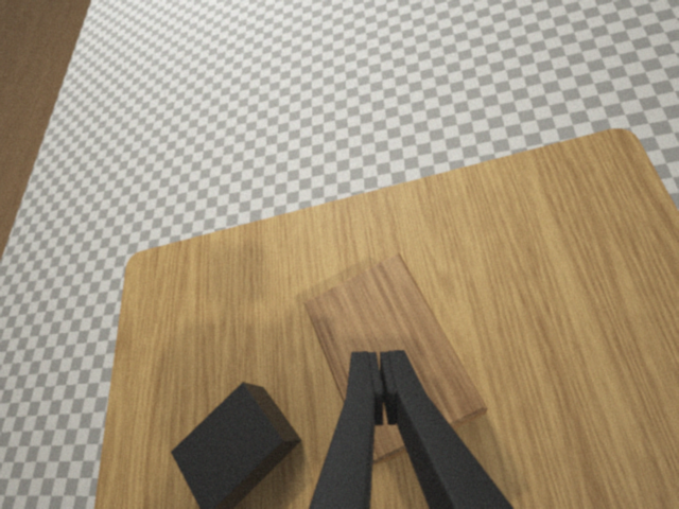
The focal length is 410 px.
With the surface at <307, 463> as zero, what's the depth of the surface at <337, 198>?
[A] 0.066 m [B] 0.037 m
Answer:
A
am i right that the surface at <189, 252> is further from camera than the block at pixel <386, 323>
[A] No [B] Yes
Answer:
B
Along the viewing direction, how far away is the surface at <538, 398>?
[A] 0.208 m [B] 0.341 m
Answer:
A
